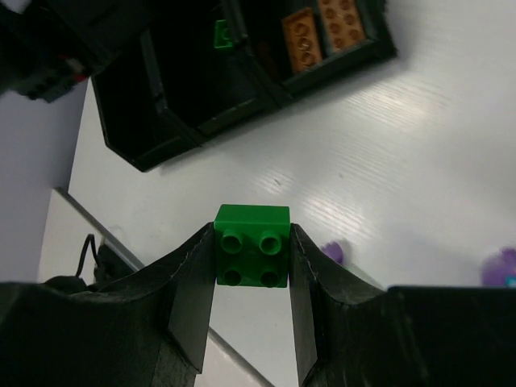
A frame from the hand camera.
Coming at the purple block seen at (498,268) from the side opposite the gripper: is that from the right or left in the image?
right
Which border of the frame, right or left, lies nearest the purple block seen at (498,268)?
right
